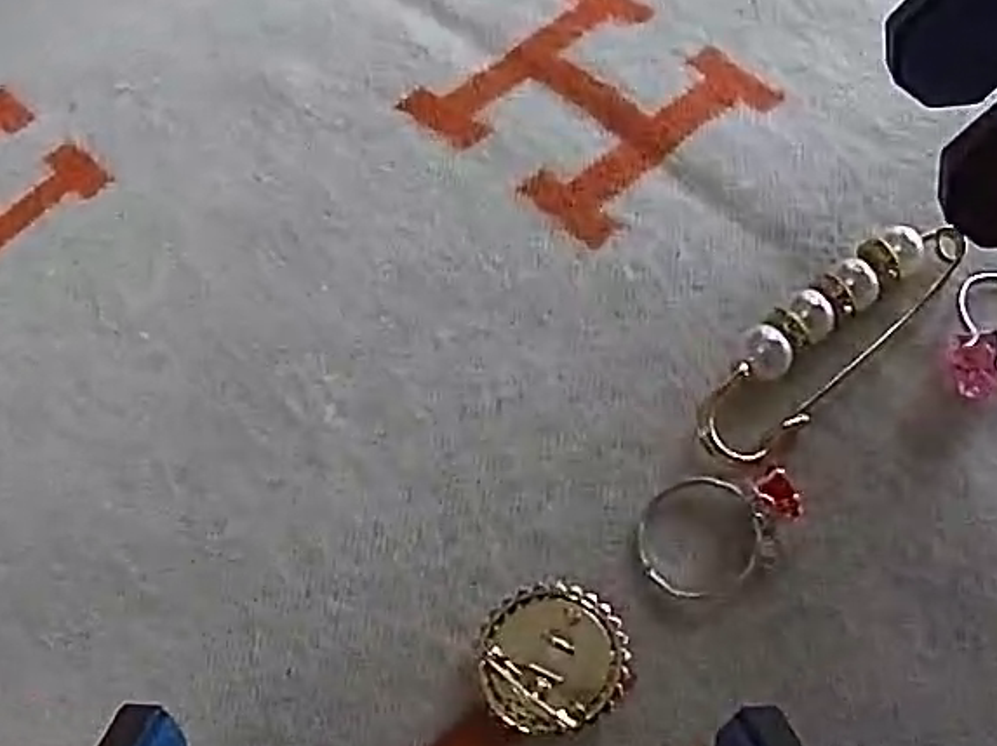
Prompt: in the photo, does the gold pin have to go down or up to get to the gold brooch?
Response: Down.

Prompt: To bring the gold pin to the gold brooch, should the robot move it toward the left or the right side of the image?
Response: Left.

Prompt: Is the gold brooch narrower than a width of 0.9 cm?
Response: No.

